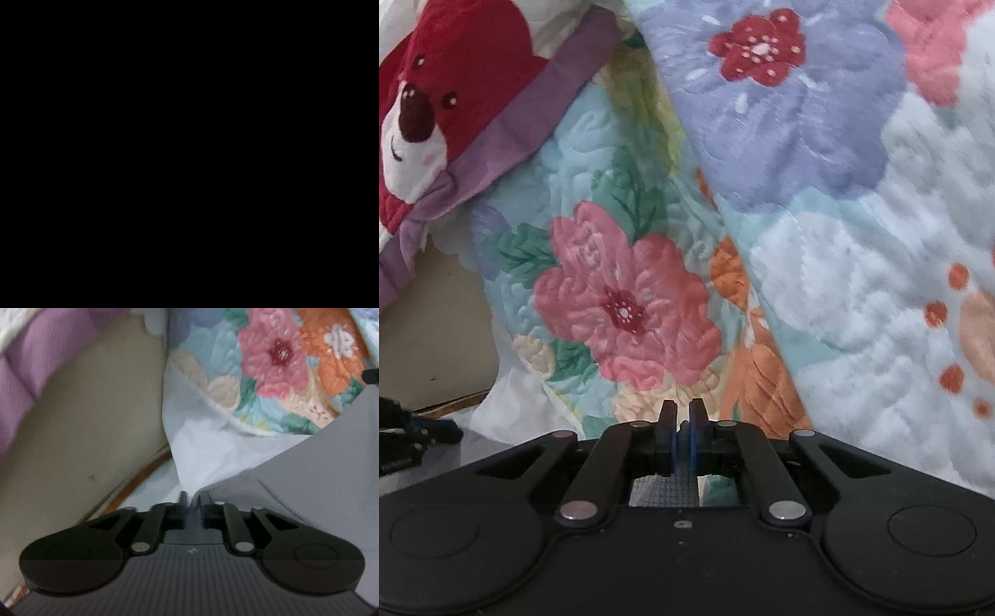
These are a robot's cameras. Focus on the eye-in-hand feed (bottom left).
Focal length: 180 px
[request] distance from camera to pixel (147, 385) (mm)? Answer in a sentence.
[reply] Pixel (147, 385) has a depth from the camera of 170mm.
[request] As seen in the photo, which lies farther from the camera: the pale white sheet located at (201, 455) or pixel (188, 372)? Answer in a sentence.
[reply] Looking at the pale white sheet located at (201, 455) and pixel (188, 372), the one further back is the pale white sheet located at (201, 455).
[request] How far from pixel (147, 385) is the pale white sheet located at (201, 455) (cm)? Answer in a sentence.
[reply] Pixel (147, 385) lies at a distance from the pale white sheet located at (201, 455) of about 9.5cm.
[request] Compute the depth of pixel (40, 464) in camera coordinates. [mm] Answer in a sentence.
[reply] The camera is separated from pixel (40, 464) by 113mm.
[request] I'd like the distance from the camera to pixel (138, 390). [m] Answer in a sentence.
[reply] Pixel (138, 390) lies at roughly 0.166m from the camera.
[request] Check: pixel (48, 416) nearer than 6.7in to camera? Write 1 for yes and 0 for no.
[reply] 1
